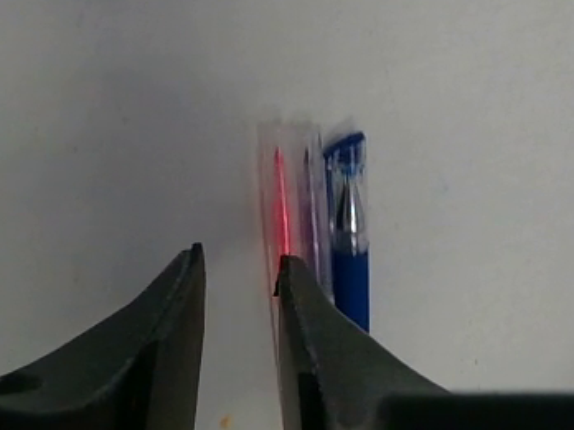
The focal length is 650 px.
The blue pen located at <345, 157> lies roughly 54 millimetres from the fingertips.
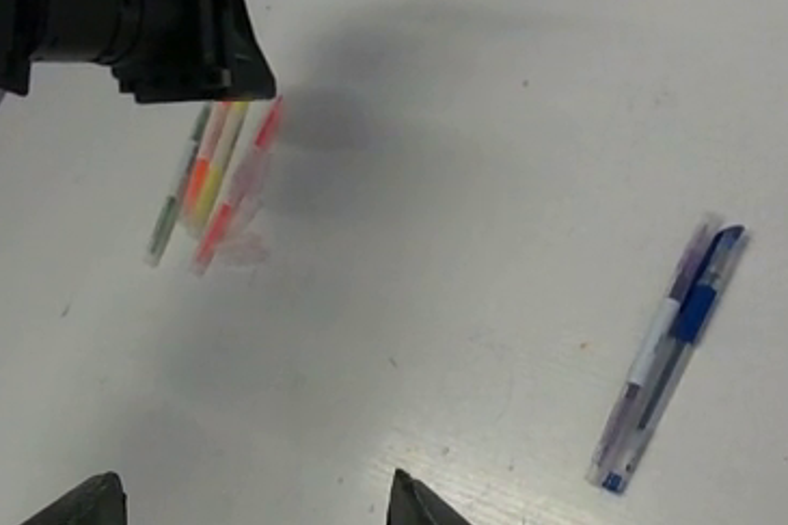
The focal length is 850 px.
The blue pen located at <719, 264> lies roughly 370 millimetres from the fingertips.
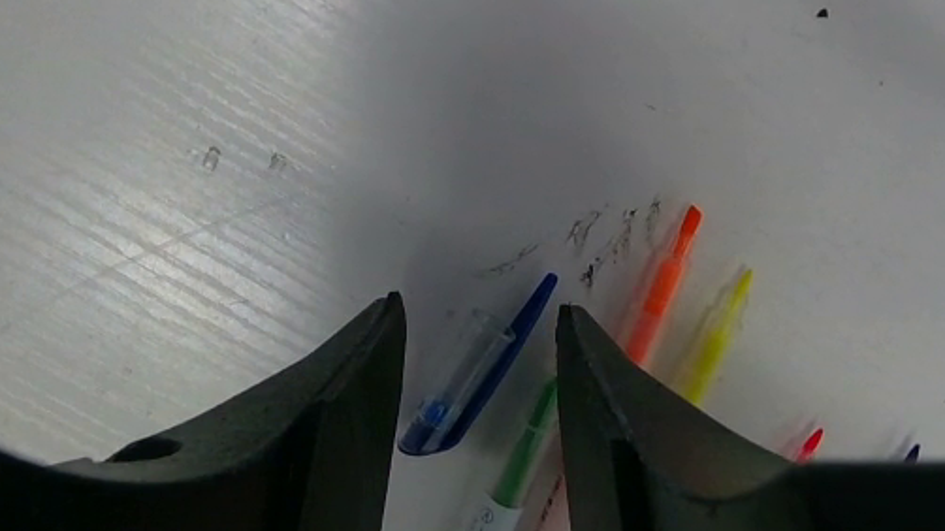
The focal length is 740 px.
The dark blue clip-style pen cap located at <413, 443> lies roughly 38 millimetres from the fingertips.
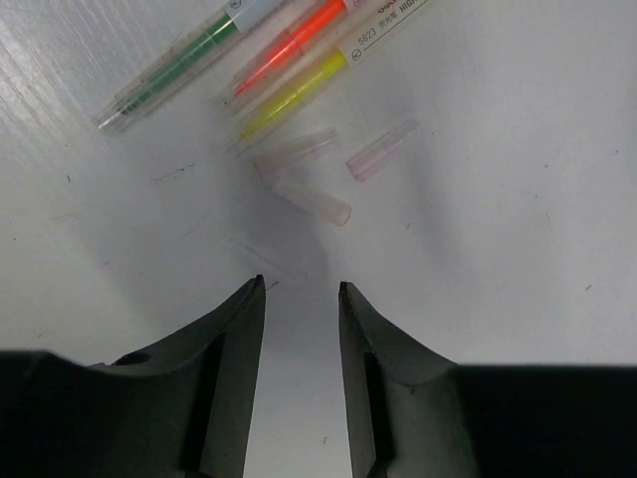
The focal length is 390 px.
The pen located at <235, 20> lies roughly 94 millimetres from the fingertips.
